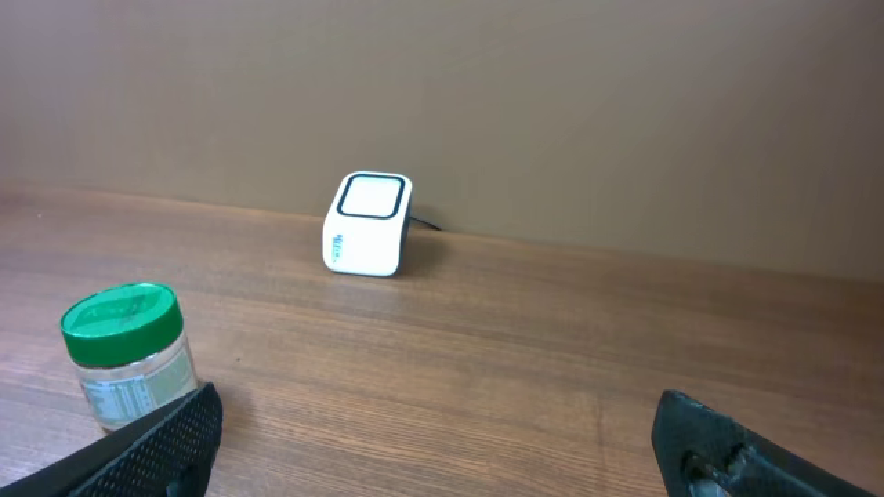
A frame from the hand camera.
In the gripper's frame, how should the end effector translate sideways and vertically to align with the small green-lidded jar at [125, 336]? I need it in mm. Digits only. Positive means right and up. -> [-188, -88]
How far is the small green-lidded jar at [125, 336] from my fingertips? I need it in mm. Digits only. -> 253
